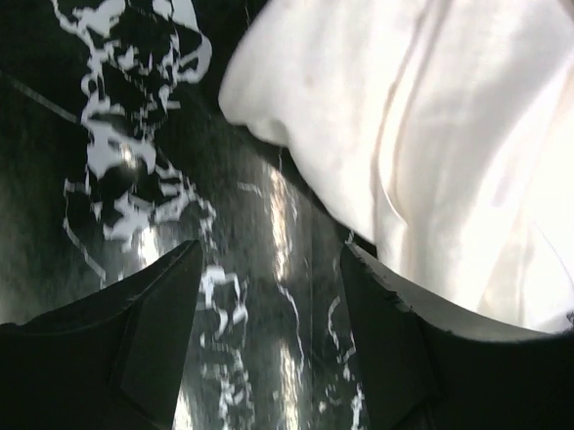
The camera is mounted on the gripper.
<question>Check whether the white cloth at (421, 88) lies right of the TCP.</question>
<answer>yes</answer>
